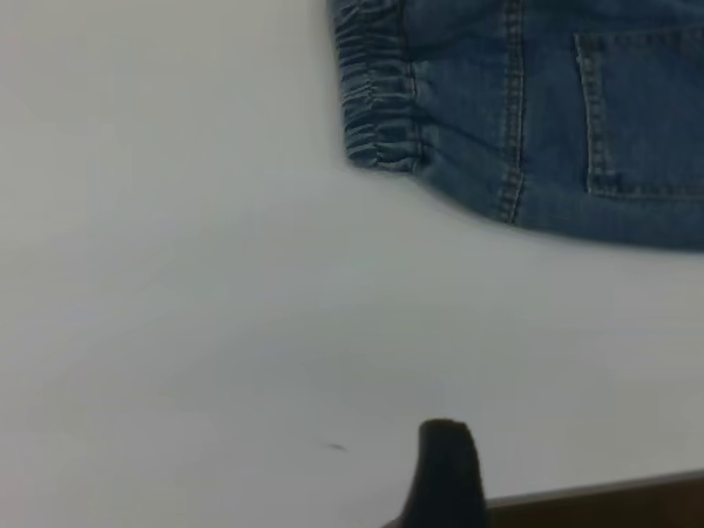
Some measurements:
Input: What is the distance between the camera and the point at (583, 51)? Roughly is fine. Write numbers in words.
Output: four hundred ninety-five millimetres
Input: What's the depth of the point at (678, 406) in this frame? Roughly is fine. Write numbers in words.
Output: three hundred ninety-eight millimetres
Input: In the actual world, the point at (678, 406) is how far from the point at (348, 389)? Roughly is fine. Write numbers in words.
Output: one hundred fifty-seven millimetres
